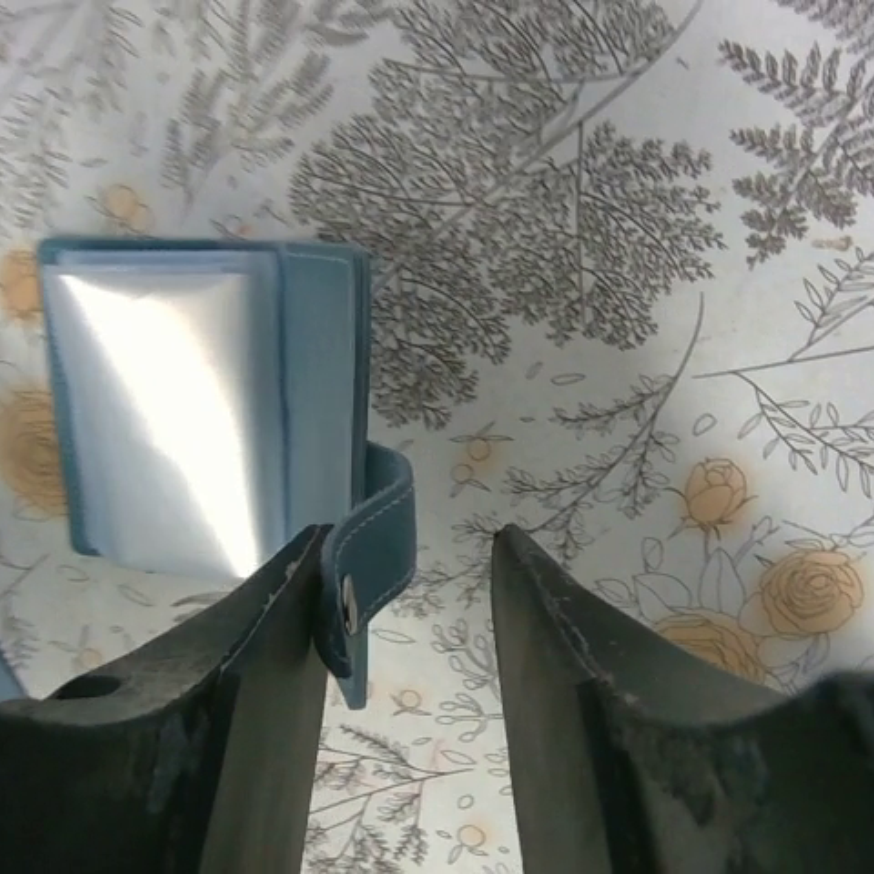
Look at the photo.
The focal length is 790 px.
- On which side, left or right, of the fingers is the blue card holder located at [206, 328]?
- That's left.
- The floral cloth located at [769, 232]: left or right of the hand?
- Right for the floral cloth located at [769, 232].
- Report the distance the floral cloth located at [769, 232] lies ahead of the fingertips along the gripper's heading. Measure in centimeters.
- 8.9 centimeters forward.
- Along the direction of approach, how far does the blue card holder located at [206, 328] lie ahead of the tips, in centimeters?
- The blue card holder located at [206, 328]: 8.7 centimeters.
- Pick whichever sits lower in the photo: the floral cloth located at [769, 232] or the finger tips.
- In the photo, the finger tips appear lower than the floral cloth located at [769, 232].
